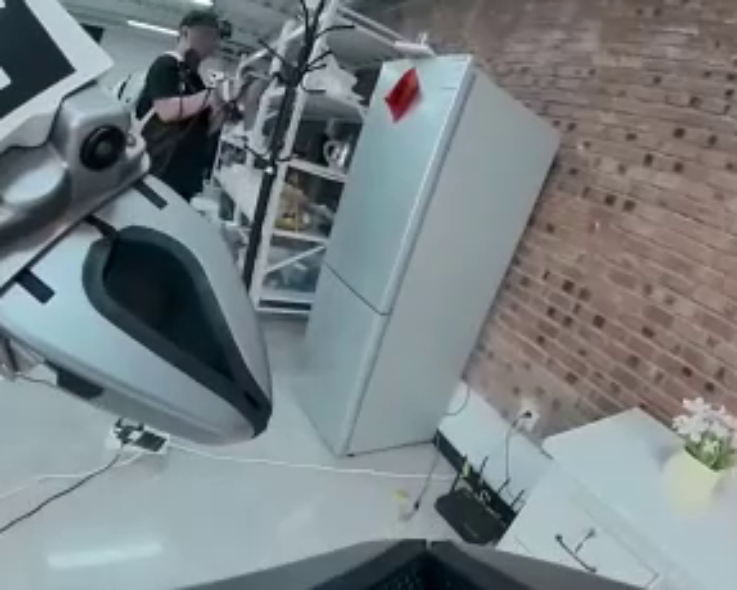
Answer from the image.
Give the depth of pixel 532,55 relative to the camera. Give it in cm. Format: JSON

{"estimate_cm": 161}

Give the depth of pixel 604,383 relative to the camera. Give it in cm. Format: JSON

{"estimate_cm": 118}

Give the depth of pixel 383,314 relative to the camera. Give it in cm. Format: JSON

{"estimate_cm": 134}

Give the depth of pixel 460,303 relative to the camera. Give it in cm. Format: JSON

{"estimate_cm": 150}

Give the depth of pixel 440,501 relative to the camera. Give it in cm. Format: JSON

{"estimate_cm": 141}

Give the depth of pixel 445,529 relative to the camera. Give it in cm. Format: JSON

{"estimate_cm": 130}

